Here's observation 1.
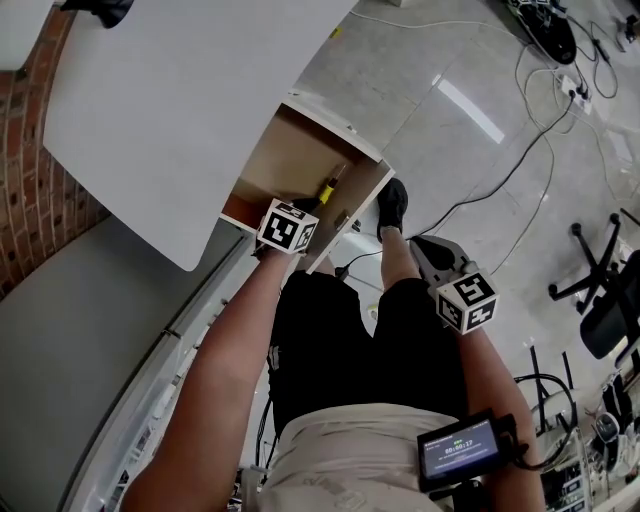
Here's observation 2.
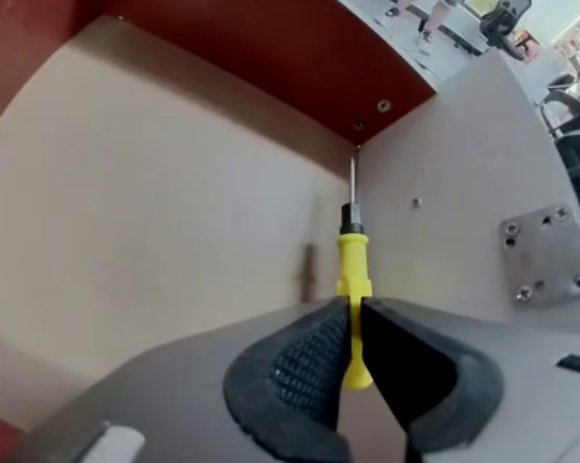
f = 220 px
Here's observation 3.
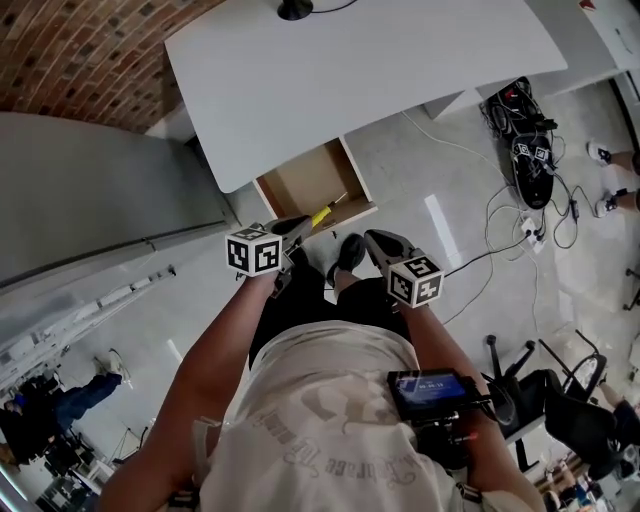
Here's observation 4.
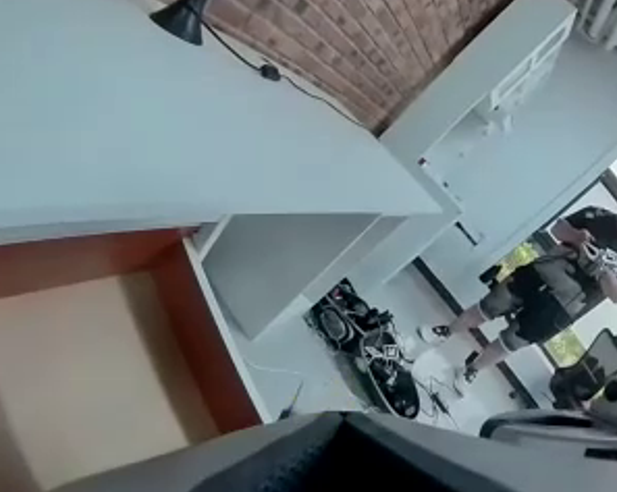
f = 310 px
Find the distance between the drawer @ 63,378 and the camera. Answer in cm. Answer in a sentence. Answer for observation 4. The scene depth at the drawer @ 63,378 is 27.6 cm.
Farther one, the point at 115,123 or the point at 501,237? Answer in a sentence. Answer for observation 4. Comparing how far the point at 115,123 and the point at 501,237 are from the camera, the farther is the point at 501,237.
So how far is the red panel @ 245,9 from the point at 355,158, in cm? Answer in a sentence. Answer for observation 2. In the real scene, the red panel @ 245,9 and the point at 355,158 are separated by 15.9 cm, point to point.
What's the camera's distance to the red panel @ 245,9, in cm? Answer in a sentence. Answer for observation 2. The scene depth at the red panel @ 245,9 is 10.6 cm.
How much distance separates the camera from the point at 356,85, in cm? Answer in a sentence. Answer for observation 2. The picture puts the point at 356,85 at a depth of 14.4 cm.
